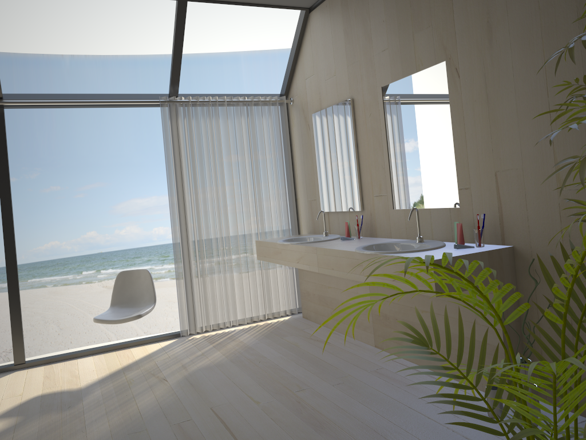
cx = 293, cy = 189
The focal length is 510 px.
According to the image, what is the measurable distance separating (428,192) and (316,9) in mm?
2020

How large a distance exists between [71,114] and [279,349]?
469 inches

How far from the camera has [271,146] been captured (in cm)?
483

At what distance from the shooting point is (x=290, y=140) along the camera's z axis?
16.4 feet

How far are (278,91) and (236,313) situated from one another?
11.2 m

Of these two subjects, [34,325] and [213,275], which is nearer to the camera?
[213,275]

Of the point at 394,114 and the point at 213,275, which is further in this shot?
the point at 213,275

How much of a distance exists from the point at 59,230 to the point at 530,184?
13.2 meters

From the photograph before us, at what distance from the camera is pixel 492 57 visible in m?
2.65

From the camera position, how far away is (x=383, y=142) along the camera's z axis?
3.59 metres

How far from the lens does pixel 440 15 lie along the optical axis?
298 centimetres

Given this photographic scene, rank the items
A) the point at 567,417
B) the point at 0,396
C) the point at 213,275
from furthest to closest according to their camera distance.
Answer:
the point at 213,275
the point at 0,396
the point at 567,417

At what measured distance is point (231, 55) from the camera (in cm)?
1484

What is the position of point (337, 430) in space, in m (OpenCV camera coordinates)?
(0.21, 1.15, 2.43)

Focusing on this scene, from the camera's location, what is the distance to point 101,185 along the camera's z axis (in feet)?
45.5

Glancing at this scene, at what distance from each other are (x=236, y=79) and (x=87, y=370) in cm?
1199

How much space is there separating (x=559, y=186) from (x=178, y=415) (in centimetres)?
229

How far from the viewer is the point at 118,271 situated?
1392 cm

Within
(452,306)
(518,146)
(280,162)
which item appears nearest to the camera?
(518,146)

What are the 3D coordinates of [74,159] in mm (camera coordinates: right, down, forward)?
(-5901, -808, 13656)

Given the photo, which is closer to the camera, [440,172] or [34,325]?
[440,172]

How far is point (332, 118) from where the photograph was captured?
4.17 metres

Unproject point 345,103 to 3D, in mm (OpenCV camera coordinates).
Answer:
(410, -674, 3969)
